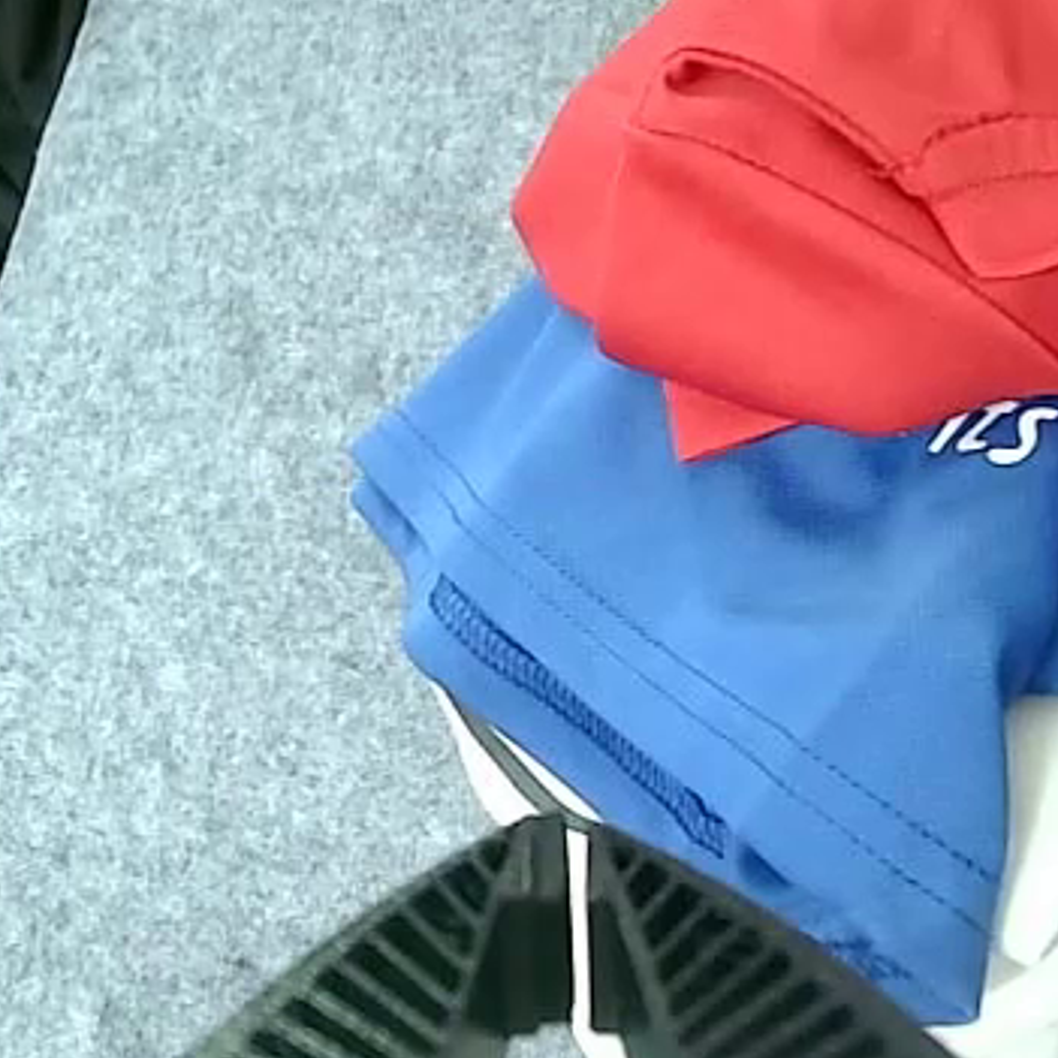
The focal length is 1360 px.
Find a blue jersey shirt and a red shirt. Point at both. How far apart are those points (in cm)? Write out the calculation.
Blue jersey shirt: at (770, 646), depth ≈ 22.7 cm
Red shirt: at (932, 158), depth ≈ 20.2 cm
Difference in the image plane ≈ 7.6 cm
Depth difference = 22.7 − 20.2 = 2.5 cm
Straight-line distance = √(difference in the image plane² + depth difference²) = √(7.6² + 2.5²) = 8.0 cm
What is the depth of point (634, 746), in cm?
26.6
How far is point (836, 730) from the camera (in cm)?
20.6
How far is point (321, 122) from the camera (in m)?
0.37
